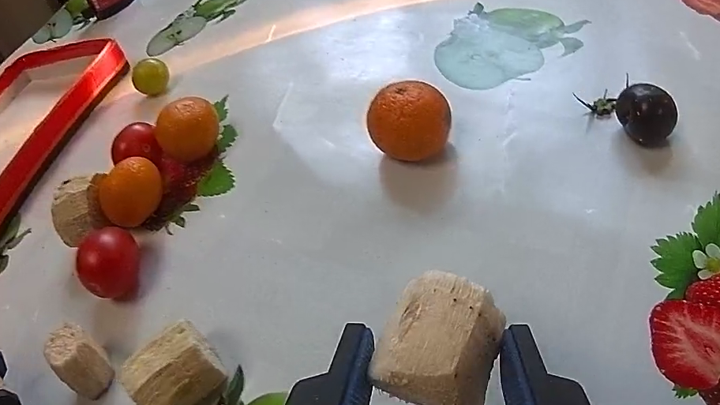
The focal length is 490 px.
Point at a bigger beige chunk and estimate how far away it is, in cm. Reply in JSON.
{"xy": [439, 354], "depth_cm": 10.6}
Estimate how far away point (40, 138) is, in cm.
24.7
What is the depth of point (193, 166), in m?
0.23
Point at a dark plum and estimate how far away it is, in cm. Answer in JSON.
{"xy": [646, 114], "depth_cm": 19.1}
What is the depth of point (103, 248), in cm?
17.2
